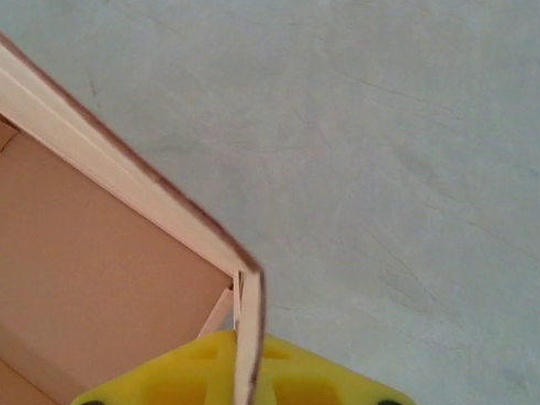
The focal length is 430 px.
Operator: How far is point (400, 232) from me, looking through this camera?
Robot: 24.3 centimetres
Operator: Find the depth of point (57, 310).
Robot: 20.9 centimetres
Operator: What depth does the camera see point (42, 223) at?
Robot: 21.4 centimetres
Operator: Quick one: depth of point (375, 265)?
Robot: 23.8 centimetres
Operator: How far is point (81, 295) from where the picture was taken?
Robot: 21.1 centimetres
